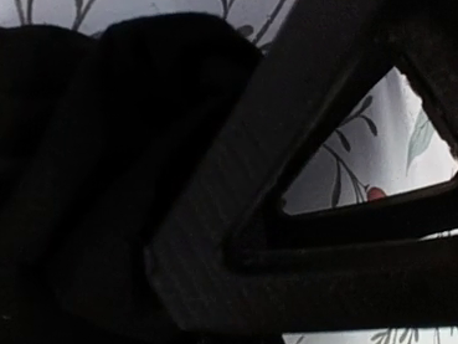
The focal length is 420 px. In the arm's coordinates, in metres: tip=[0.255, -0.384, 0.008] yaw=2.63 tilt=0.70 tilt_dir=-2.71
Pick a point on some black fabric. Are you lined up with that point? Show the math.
Black fabric: pixel (13, 164)
Going straight down, the gripper lands at: (218, 316)
Gap right in the picture: about -0.048 m
Gap up in the picture: about 0.039 m
Picture right, in the arm's axes = (cos(yaw), sin(yaw)) = (cos(2.63), sin(2.63)) = (-0.872, 0.490)
Picture up, in the arm's axes = (-sin(yaw), cos(yaw)) = (-0.490, -0.872)
Move = gap right * picture right + gap up * picture up = -0.048 * (-0.872, 0.490) + 0.039 * (-0.490, -0.872) = (0.023, -0.058) m
Target = tip + move = (0.255, -0.384) + (0.023, -0.058) = (0.278, -0.442) m
Distance to move = sqrt(0.023^2 + (-0.058)^2) = 0.062 m
Lined up (within 0.02 m)? 0.062 >= 0.02, so no
